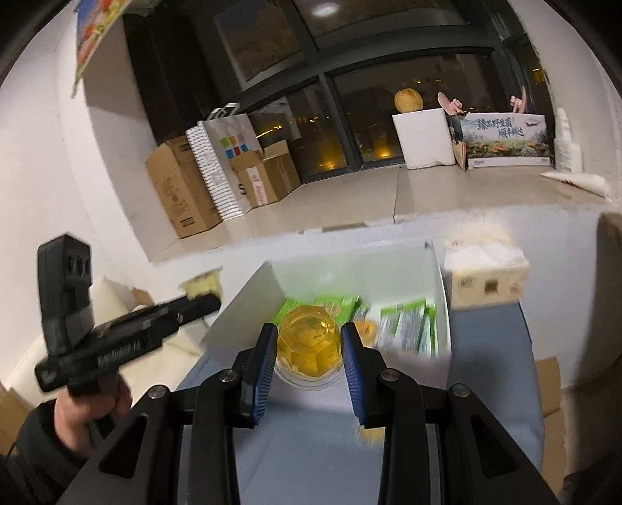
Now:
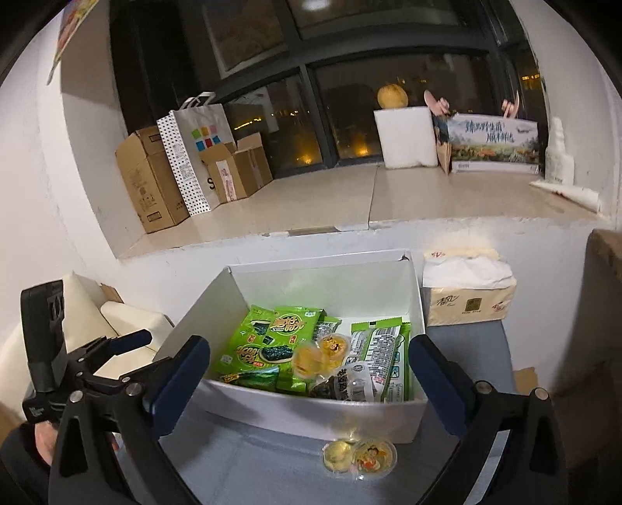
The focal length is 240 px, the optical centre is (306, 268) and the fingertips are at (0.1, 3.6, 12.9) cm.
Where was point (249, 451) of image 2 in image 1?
[286, 430]
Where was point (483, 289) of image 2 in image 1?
[499, 271]
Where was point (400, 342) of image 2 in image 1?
[425, 321]
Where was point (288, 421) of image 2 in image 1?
[325, 399]
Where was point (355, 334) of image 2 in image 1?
[384, 318]
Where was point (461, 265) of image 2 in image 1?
[477, 250]
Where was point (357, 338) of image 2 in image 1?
[386, 321]
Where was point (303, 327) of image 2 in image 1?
[341, 312]
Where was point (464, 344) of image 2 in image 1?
[485, 324]
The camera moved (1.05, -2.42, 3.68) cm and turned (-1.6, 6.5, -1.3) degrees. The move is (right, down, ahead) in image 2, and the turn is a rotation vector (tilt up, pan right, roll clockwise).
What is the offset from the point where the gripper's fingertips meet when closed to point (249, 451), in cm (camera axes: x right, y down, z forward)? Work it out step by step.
Match in image 1: (286, 430)
Lens distortion: too large to triangulate
Estimated depth ≈ 22.2 cm
Right of the camera ≈ -6.9 cm
Down from the camera ≈ 22.2 cm
Offset = (right, down, depth) - fingertips = (-6.9, 22.2, 22.2) - (0.1, 3.6, 12.9) = (-7.0, 18.6, 9.3) cm
Would closing now pinch that exact spot? no
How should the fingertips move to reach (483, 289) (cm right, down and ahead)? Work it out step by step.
Match in image 1: (499, 271)
Lens distortion: too large to triangulate
Estimated depth ≈ 24.9 cm
Right of the camera ≈ 23.1 cm
Down from the camera ≈ 2.8 cm
Offset = (right, down, depth) - fingertips = (23.1, 2.8, 24.9) - (0.1, 3.6, 12.9) = (23.0, -0.8, 12.0) cm
Would closing now pinch that exact spot? no
